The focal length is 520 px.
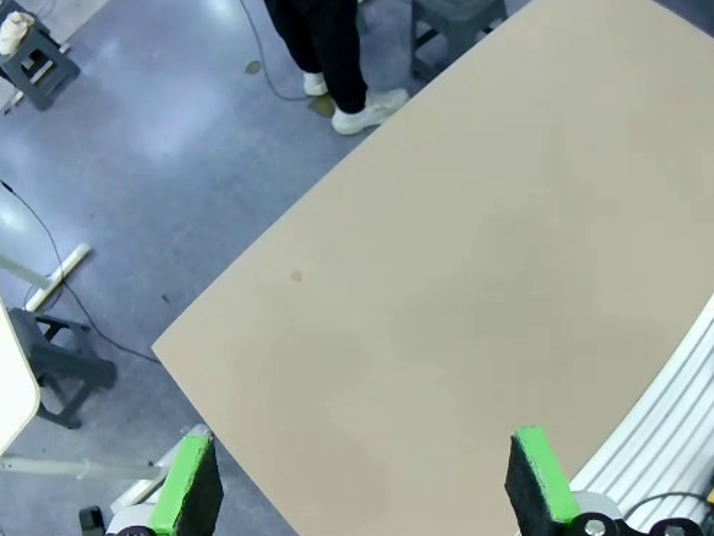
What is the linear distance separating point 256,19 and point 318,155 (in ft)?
3.22

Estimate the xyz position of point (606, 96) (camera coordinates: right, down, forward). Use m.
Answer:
(0.444, -0.315, 0.835)

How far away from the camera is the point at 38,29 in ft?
7.52

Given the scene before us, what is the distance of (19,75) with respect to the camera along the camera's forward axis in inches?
92.35

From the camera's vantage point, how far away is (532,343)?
2.316 ft

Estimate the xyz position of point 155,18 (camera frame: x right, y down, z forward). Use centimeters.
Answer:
(-115.3, -145.0, 263.0)

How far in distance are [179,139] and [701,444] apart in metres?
2.19

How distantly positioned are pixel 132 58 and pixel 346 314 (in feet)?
8.02

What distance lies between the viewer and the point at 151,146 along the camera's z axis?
221.8 centimetres

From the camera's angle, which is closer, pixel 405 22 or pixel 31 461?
pixel 31 461

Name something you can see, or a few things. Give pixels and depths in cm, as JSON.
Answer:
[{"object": "beige table", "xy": [510, 279], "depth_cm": 74.7}]

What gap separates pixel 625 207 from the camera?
0.75 metres

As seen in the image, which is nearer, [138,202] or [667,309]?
[667,309]

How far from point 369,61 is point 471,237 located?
5.227 feet

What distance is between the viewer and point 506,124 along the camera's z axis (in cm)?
84.8

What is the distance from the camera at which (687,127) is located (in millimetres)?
780

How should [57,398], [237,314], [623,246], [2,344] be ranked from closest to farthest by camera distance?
[623,246] → [237,314] → [2,344] → [57,398]

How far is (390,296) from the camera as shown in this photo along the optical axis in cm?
77.4
